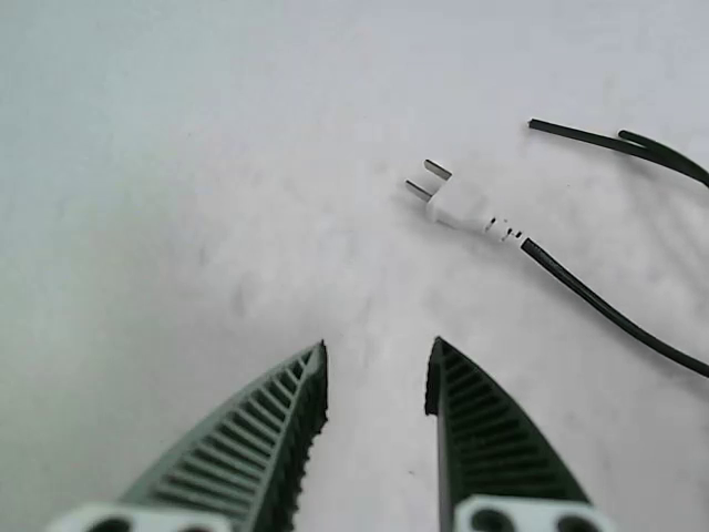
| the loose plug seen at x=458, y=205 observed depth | 177 mm |
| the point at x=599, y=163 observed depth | 186 mm |
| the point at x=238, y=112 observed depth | 208 mm |
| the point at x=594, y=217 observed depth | 179 mm |
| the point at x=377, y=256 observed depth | 181 mm |
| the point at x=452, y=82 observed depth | 203 mm |
